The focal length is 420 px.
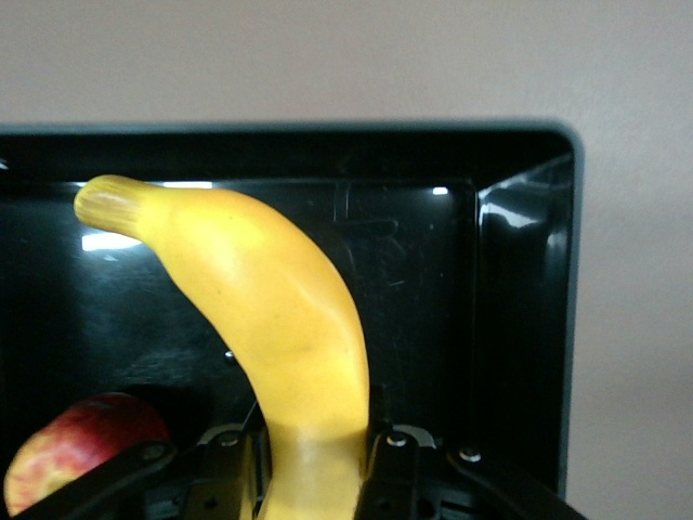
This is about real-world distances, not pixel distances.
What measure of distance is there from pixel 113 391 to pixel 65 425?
0.168 feet

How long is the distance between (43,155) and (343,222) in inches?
5.96

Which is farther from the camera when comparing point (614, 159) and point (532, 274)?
point (614, 159)

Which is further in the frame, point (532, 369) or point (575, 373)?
point (575, 373)

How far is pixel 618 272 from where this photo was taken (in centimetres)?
24.8

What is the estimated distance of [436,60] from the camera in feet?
0.785

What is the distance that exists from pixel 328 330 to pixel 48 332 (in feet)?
0.755

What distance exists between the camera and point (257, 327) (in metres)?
0.119

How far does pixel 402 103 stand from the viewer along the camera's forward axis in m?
0.242

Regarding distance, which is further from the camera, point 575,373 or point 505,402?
point 575,373

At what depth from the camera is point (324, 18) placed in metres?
0.239

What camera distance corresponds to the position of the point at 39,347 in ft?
0.857

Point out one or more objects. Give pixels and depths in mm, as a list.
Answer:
- banana [271, 326]: 119 mm

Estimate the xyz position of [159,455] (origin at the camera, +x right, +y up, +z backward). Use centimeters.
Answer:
(-5.0, -5.0, -10.9)

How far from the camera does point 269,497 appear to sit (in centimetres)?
13.2

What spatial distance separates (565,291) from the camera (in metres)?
0.166

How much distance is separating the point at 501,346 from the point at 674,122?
16.5cm

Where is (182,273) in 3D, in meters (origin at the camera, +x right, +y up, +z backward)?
(-0.050, -0.003, -0.124)
